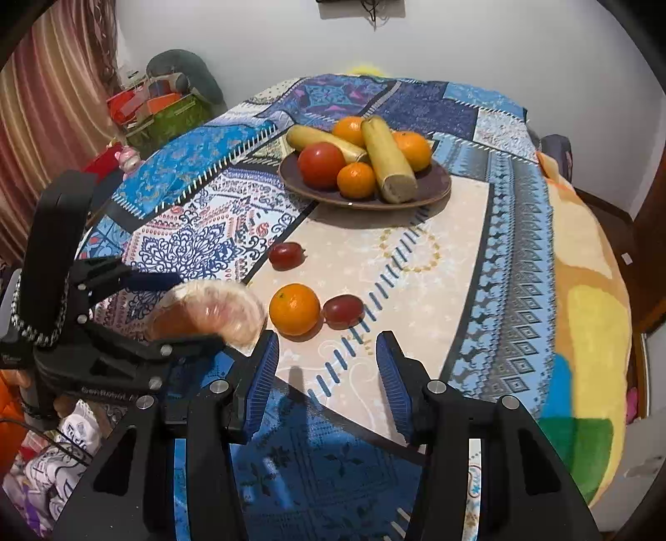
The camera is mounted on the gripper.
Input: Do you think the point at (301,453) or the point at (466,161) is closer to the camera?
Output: point at (301,453)
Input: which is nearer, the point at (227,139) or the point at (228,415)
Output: point at (228,415)
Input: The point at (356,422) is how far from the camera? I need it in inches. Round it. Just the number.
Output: 5
